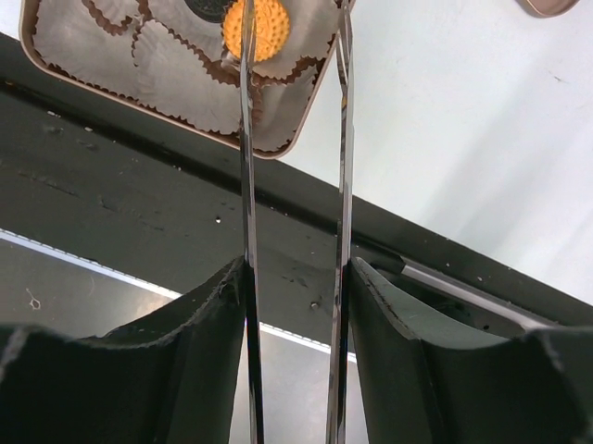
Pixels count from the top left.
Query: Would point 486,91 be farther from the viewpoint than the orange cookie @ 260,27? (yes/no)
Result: Yes.
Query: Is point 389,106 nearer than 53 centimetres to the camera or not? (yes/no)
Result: Yes.
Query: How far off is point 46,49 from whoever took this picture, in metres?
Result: 0.238
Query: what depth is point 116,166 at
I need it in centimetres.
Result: 30.8
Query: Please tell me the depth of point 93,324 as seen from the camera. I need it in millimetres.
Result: 364
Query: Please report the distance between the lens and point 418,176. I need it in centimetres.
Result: 32.9
